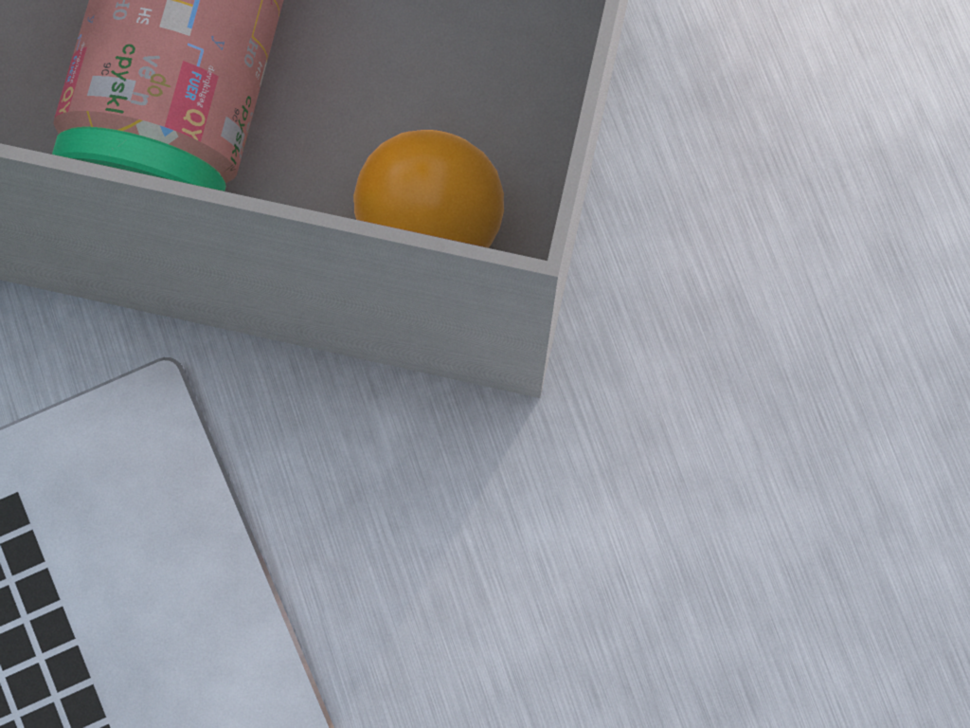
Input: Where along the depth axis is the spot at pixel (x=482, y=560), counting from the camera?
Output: 0.752 metres.
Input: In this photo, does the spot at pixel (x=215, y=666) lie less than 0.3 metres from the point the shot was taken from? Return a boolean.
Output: False
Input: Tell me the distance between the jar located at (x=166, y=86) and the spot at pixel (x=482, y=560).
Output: 0.256 metres.
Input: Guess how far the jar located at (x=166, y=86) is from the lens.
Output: 0.710 metres.
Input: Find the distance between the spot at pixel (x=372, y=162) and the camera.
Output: 0.732 metres.
